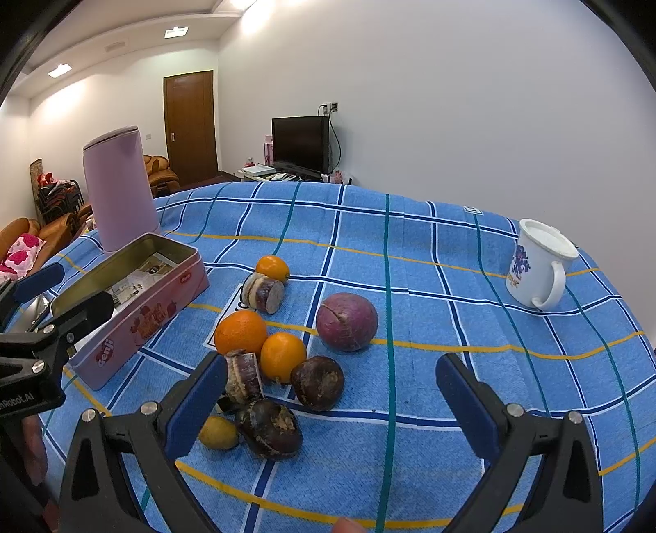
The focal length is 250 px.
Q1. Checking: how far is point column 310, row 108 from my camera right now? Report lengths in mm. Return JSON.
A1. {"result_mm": 1702}

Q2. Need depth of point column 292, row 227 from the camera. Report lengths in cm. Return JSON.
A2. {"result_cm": 38.6}

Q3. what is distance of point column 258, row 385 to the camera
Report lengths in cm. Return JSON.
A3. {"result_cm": 15.5}

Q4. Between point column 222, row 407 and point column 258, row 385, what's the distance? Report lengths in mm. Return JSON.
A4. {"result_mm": 34}

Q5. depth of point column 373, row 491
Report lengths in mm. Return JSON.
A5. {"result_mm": 116}

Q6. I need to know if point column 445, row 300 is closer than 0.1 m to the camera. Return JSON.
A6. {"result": false}

